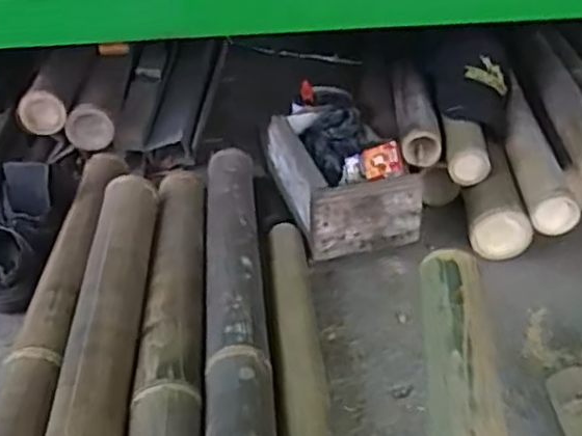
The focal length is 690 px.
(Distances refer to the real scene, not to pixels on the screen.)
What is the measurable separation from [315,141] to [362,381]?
1.458ft

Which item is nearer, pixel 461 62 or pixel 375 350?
pixel 375 350

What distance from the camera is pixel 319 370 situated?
833 millimetres

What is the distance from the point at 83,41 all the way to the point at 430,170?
62.1 cm

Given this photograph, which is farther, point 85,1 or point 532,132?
point 532,132

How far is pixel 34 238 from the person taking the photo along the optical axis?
3.487ft

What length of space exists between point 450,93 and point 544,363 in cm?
52.5

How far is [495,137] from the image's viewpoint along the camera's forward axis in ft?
3.85

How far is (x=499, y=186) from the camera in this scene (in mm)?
1103

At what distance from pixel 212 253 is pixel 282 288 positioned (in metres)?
0.11

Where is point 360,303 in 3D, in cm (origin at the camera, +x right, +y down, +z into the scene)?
(10.0, 12.4, 100.4)

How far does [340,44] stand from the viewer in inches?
76.09

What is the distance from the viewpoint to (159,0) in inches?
44.41

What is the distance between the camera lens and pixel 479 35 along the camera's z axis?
1.29 meters

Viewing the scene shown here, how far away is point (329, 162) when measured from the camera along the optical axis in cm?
108.1

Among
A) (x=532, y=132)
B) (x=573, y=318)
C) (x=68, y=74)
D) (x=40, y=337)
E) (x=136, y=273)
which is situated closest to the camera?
(x=40, y=337)

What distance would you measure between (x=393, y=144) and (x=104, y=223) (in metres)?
0.44

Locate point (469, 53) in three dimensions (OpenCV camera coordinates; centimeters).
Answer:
(31.9, -29.6, 125.5)

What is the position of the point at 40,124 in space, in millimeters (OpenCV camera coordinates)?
(-458, -172, 1243)

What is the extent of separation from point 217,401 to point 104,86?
0.92m

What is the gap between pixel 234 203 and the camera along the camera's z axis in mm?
1063

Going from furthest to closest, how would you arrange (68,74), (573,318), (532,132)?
(68,74), (532,132), (573,318)

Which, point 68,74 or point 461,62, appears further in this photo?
point 68,74
